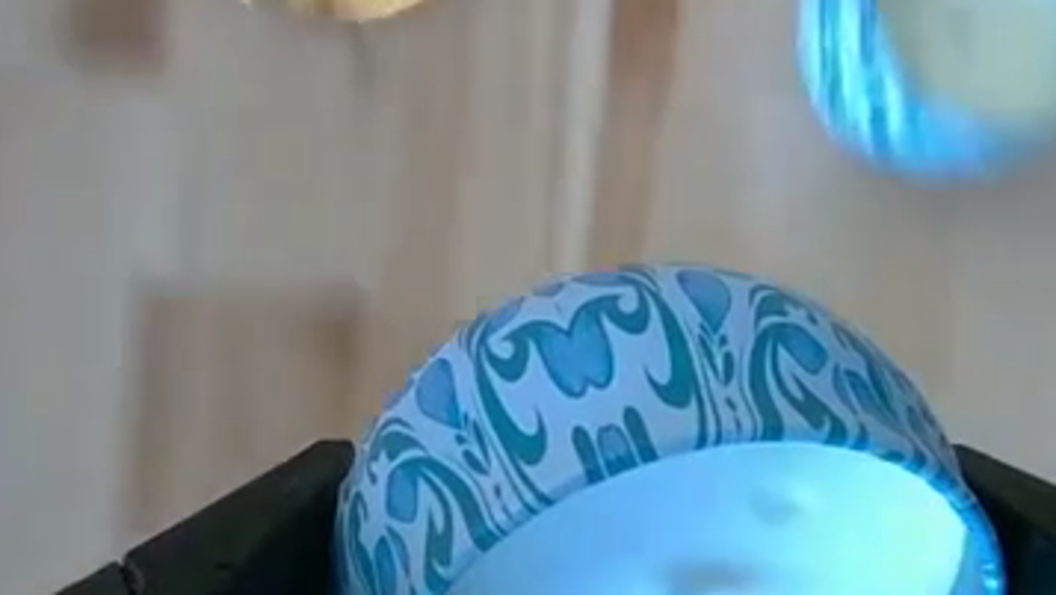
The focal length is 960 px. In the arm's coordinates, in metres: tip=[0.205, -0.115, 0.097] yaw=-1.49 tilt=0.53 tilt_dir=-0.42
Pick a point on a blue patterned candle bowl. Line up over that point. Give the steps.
Blue patterned candle bowl: pixel (669, 572)
Where the gripper would land: (642, 506)
Gap right in the image: about -0.004 m
Gap up in the image: about -0.006 m
Image right, in the arm's axes = (cos(yaw), sin(yaw)) = (cos(-1.49), sin(-1.49)) = (0.081, -0.997)
Image up, in the arm's axes = (-sin(yaw), cos(yaw)) = (0.997, 0.081)
Move = gap right * image right + gap up * image up = -0.004 * (0.081, -0.997) + (-0.006) * (0.997, 0.081) = (-0.006, 0.004) m
Goal = tip + move = (0.205, -0.115) + (-0.006, 0.004) = (0.199, -0.111) m
Distance to move = sqrt((-0.006)^2 + 0.004^2) = 0.007 m
Already lined up (within 0.02 m)? 0.007 < 0.02, so yes
